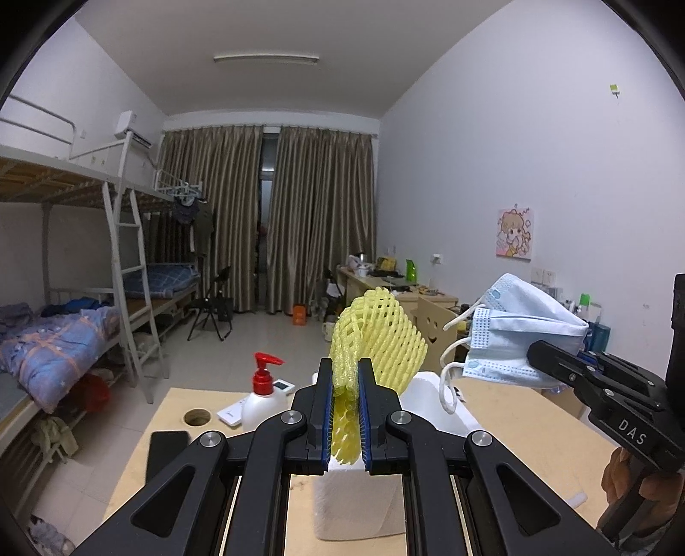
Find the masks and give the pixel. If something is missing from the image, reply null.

(522, 333)

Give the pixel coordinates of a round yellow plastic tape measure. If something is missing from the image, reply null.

null

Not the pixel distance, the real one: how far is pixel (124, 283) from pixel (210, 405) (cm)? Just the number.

296

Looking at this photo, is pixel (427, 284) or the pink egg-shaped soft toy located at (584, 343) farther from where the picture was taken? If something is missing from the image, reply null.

null

